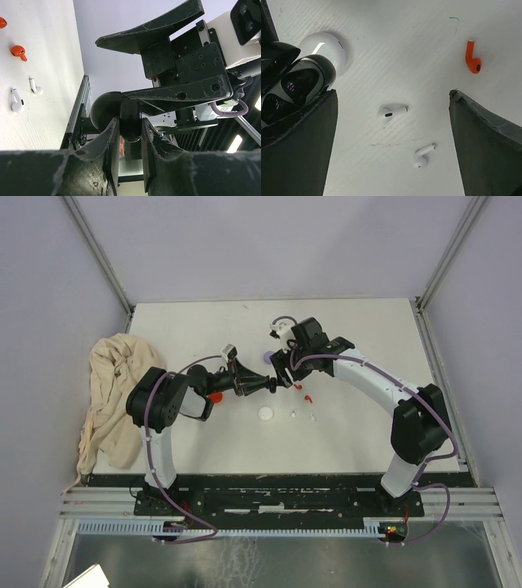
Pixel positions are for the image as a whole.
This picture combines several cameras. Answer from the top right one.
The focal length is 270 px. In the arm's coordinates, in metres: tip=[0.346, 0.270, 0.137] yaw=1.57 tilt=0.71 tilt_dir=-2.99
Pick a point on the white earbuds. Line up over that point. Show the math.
White earbuds: at (393, 112)
Where the gripper would land: (409, 59)
Gap right in the image: about -0.016 m
Gap up in the image: about -0.056 m
Image right, in the arm's axes = (cos(yaw), sin(yaw)) = (cos(1.57), sin(1.57)) = (0.001, 1.000)
Image up, in the arm's axes = (-sin(yaw), cos(yaw)) = (-1.000, 0.001)
Move = gap right * image right + gap up * image up = -0.016 * (0.001, 1.000) + (-0.056) * (-1.000, 0.001) = (0.056, -0.016) m
New position = tip + move = (0.346, 0.270) + (0.056, -0.016) = (0.402, 0.254) m
Length of the move = sqrt(0.056^2 + (-0.016)^2) = 0.058 m
Already lined up (within 0.02 m)? 0.058 >= 0.02, so no
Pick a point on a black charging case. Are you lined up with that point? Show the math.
Black charging case: at (290, 88)
Where the gripper would land: (409, 59)
Gap right in the image: about -0.045 m
Gap up in the image: about 0.010 m (measured in the arm's xy plane; from this camera angle, the point appears below the landing spot)
Image right, in the arm's axes = (cos(yaw), sin(yaw)) = (cos(1.57), sin(1.57)) = (0.001, 1.000)
Image up, in the arm's axes = (-sin(yaw), cos(yaw)) = (-1.000, 0.001)
Move = gap right * image right + gap up * image up = -0.045 * (0.001, 1.000) + 0.010 * (-1.000, 0.001) = (-0.010, -0.045) m
New position = tip + move = (0.346, 0.270) + (-0.010, -0.045) = (0.336, 0.225) m
Length of the move = sqrt((-0.010)^2 + (-0.045)^2) = 0.046 m
Lined up (within 0.02 m)? 0.046 >= 0.02, so no
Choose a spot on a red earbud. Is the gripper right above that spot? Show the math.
Red earbud: at (469, 58)
Where the gripper would land: (409, 59)
Gap right in the image: about 0.059 m
Gap up in the image: about 0.003 m
Image right, in the arm's axes = (cos(yaw), sin(yaw)) = (cos(1.57), sin(1.57)) = (0.001, 1.000)
Image up, in the arm's axes = (-sin(yaw), cos(yaw)) = (-1.000, 0.001)
Move = gap right * image right + gap up * image up = 0.059 * (0.001, 1.000) + 0.003 * (-1.000, 0.001) = (-0.003, 0.059) m
New position = tip + move = (0.346, 0.270) + (-0.003, 0.059) = (0.343, 0.329) m
Length of the move = sqrt((-0.003)^2 + 0.059^2) = 0.059 m
Lined up (within 0.02 m)? 0.059 >= 0.02, so no
